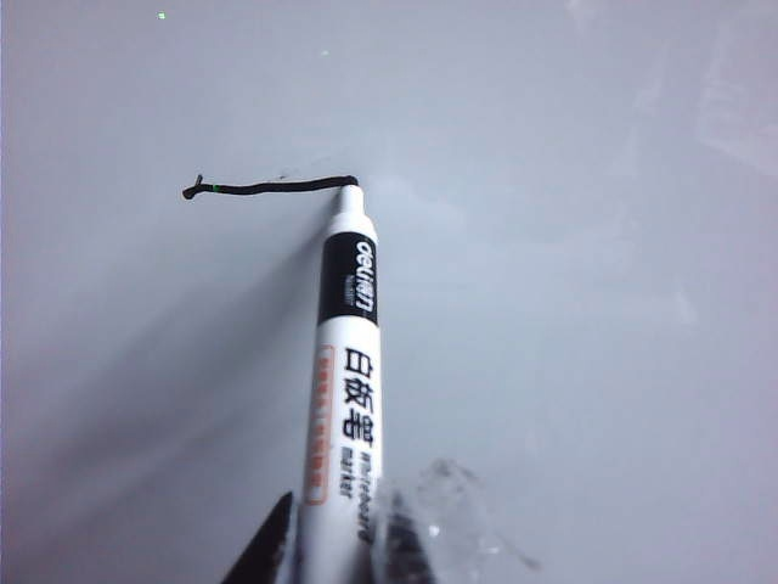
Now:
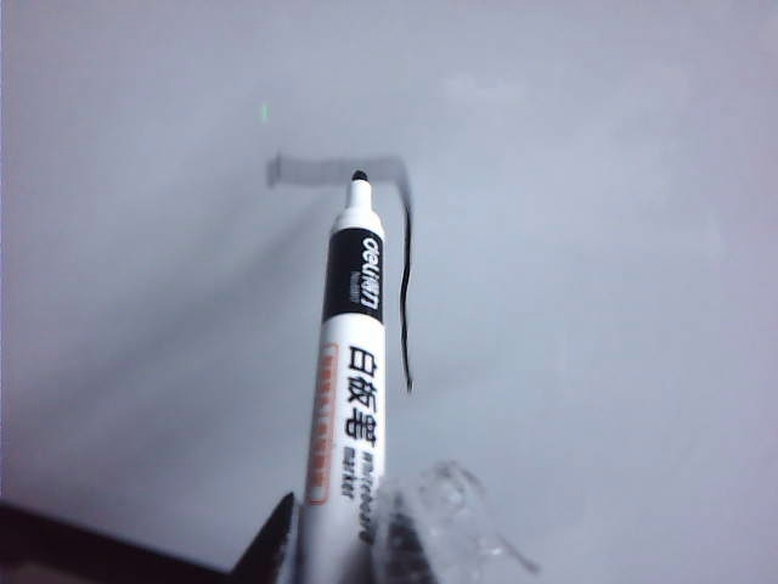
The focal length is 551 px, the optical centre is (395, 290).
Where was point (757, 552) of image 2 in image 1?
out of view
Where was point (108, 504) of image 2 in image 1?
out of view
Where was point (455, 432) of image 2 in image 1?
hidden
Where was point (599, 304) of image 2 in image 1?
[574, 344]
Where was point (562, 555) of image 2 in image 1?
out of view
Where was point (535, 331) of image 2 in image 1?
[491, 386]
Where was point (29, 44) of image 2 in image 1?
out of view
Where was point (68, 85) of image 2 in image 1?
out of view
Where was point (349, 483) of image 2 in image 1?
moved
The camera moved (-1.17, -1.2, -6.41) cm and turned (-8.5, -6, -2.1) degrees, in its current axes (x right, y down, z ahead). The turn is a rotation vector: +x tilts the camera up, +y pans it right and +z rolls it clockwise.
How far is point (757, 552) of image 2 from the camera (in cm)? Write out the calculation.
Same point in image 1: out of view, so can't triangulate
Estimated depth ~ 28.3 cm
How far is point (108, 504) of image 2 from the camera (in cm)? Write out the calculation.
Same point in image 1: out of view, so can't triangulate
Estimated depth ~ 45.0 cm
